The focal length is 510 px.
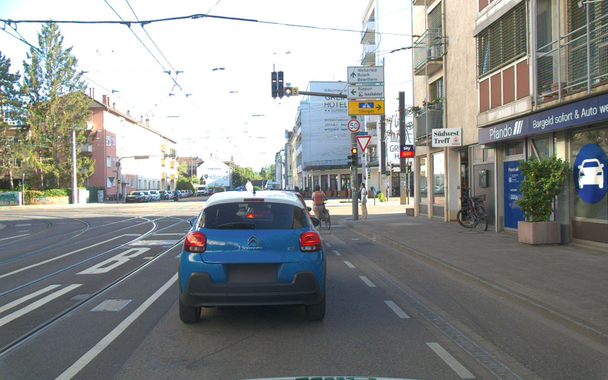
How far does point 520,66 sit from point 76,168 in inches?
2221

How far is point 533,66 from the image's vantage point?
38.6ft

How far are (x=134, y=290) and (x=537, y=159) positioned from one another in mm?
9072

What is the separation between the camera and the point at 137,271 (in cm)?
984

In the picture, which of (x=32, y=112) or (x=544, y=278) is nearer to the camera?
(x=544, y=278)

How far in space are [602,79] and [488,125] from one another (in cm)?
502

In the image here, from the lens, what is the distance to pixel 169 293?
7.58 metres

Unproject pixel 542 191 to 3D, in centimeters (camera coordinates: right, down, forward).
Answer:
(524, 9, 1145)

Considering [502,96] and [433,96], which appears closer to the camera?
[502,96]

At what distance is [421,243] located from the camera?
12.9 metres

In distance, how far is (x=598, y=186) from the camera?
34.7 feet

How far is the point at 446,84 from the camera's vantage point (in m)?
19.0

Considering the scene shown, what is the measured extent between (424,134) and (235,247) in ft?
52.0

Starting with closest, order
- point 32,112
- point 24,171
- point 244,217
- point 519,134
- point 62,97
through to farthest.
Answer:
1. point 244,217
2. point 519,134
3. point 32,112
4. point 62,97
5. point 24,171

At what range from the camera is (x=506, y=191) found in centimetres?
1467

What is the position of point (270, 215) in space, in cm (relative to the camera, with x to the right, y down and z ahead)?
(-43, 30, 571)

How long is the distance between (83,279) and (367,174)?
50959mm

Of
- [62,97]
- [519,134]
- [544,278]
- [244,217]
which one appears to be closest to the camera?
[244,217]

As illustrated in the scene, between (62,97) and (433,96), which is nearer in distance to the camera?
(433,96)

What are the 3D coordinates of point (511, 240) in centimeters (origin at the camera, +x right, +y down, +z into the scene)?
(499, 125, 1257)

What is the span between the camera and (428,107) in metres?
19.3

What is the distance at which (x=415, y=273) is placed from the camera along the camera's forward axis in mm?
9409

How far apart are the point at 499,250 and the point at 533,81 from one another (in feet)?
12.6
